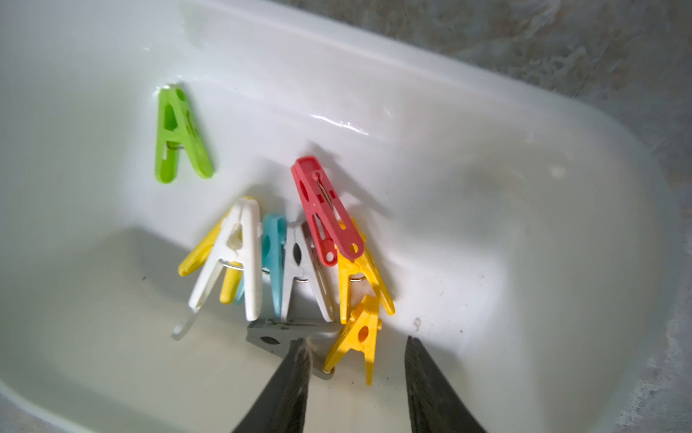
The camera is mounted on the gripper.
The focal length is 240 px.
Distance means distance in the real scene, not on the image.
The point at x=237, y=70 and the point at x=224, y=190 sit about 0.06 meters from each other.
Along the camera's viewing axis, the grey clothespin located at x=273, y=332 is 0.15 meters out.
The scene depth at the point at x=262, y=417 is 0.06 meters.
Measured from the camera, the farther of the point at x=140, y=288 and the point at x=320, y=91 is the point at x=140, y=288.
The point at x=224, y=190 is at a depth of 0.14 meters.
